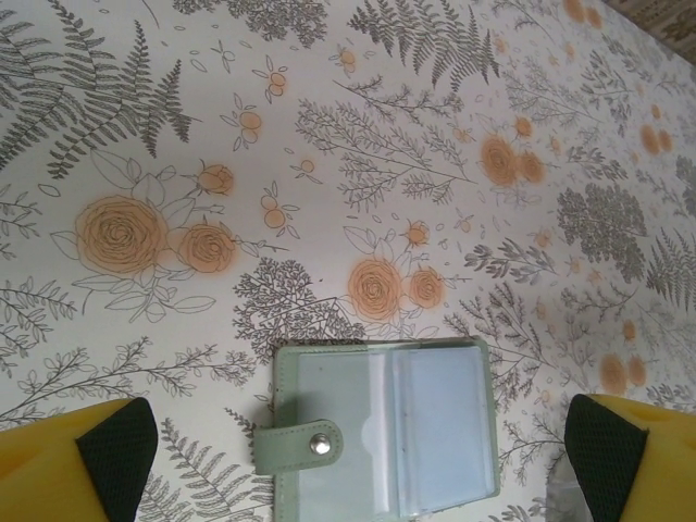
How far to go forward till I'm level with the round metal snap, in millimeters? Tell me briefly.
I'd say 78 mm.
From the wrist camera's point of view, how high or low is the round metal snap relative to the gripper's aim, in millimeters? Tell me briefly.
Move 101 mm down.
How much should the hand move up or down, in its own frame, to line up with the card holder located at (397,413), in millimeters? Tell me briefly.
The gripper should go 122 mm down.
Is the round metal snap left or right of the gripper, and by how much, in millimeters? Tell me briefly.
Something like 18 mm to the left.
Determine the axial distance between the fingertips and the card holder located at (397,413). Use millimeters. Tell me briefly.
120 mm from the fingertips.
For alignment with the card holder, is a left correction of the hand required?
No.
